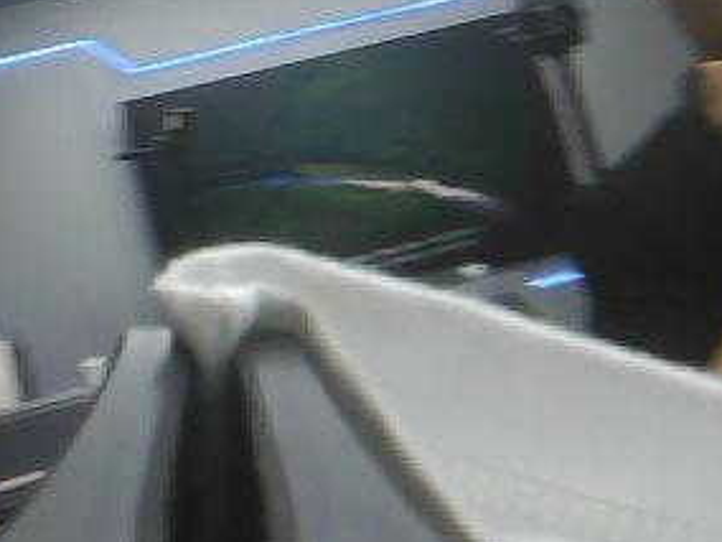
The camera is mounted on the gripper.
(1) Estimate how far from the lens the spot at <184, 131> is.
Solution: That's 16.3 ft.
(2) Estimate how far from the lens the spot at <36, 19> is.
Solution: That's 16.2 ft.
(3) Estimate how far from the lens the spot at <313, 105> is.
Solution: That's 16.4 ft.
